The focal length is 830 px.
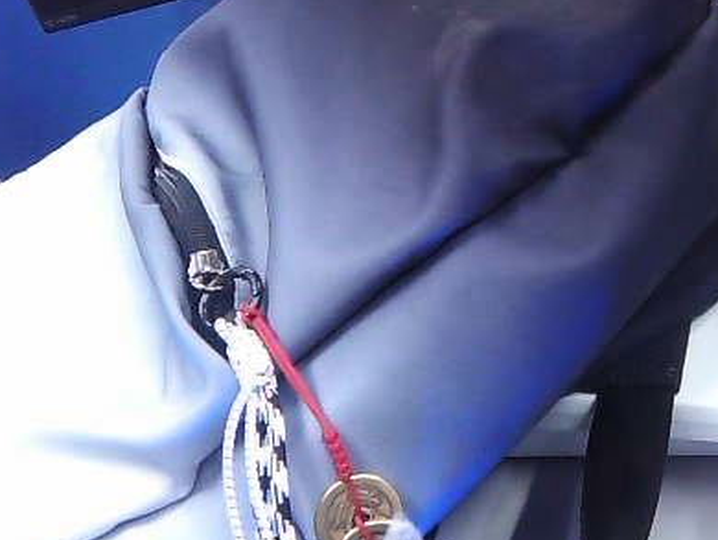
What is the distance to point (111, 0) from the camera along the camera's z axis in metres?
0.67

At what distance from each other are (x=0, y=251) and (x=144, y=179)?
0.411ft

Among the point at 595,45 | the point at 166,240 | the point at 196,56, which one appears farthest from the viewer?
the point at 196,56

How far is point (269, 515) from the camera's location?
0.751ft

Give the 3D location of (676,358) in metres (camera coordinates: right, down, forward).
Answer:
(0.114, 0.032, 0.293)

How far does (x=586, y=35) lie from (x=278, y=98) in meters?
0.12

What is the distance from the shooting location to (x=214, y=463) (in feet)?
0.89

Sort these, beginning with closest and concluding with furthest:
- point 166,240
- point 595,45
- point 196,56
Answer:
point 595,45 < point 166,240 < point 196,56

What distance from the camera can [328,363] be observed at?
251 mm

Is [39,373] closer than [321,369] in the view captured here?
No

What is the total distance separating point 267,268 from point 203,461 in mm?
63

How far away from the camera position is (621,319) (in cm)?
25.1

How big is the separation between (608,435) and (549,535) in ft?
0.24

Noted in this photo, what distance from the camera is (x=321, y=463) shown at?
238mm

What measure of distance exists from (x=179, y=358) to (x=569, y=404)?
13.6cm

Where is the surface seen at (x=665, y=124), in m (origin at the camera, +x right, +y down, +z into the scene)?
(0.093, -0.044, 0.244)

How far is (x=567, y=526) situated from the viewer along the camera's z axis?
0.32m

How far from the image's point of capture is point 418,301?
0.818 feet

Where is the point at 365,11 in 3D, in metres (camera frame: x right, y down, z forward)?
(0.002, -0.099, 0.317)

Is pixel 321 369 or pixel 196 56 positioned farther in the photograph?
pixel 196 56

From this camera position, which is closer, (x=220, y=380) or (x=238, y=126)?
(x=220, y=380)

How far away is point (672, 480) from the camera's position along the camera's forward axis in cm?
32.1

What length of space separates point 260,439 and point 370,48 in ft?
0.48
